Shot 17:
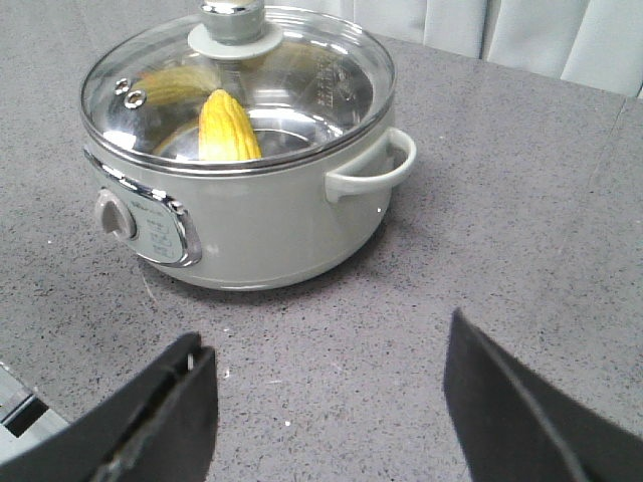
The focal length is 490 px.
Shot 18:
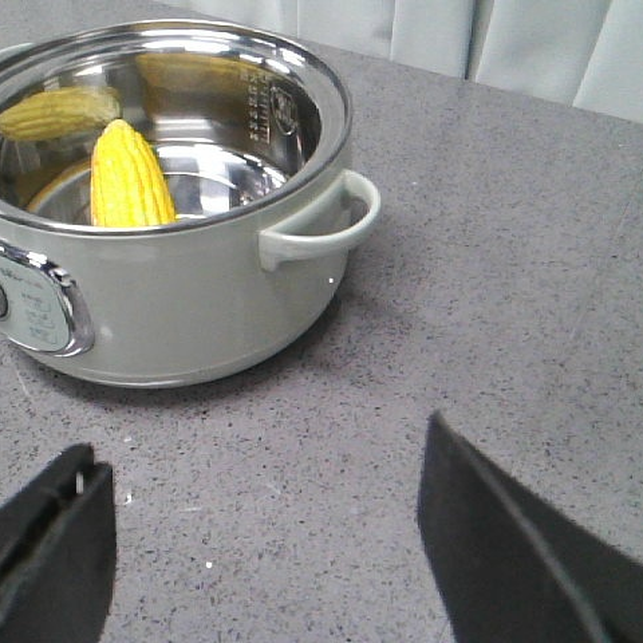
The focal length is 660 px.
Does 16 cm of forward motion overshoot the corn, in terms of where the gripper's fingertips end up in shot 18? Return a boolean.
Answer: False
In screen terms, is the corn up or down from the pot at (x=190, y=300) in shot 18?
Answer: up
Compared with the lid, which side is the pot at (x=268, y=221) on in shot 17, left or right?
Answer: right
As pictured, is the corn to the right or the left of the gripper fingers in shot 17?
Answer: left
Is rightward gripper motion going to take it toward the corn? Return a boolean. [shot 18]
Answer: False
